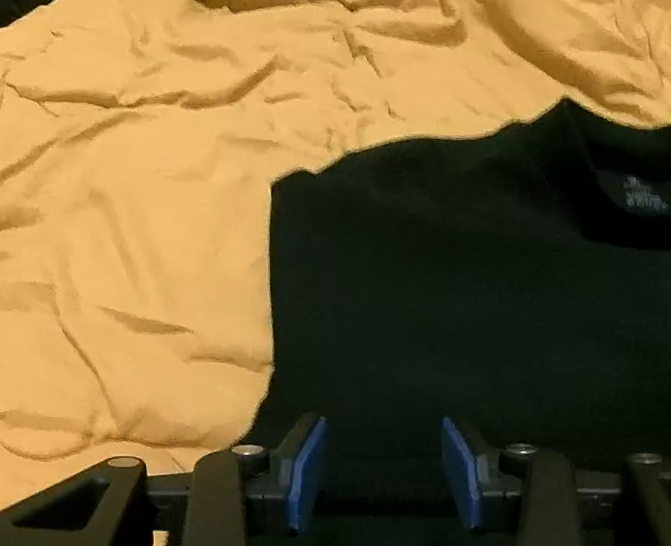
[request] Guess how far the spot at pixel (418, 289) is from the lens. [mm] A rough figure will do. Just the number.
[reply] 296
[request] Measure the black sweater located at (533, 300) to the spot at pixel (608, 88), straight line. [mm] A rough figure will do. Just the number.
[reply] 310
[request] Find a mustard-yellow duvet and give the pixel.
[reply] (113, 161)
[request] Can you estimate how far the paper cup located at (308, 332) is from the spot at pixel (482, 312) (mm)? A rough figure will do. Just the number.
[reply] Paper cup not found
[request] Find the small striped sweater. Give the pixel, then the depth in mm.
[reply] Not in frame
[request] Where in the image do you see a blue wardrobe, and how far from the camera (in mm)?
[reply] Not in view
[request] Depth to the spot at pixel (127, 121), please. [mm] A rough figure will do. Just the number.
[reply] 427
